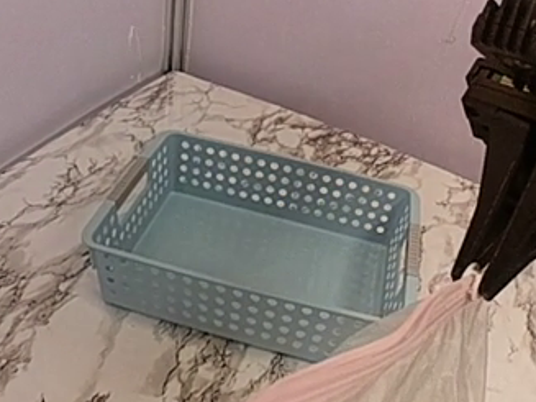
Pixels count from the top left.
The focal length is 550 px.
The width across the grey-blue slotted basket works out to 295 millimeters.
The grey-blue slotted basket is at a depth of 618 millimeters.
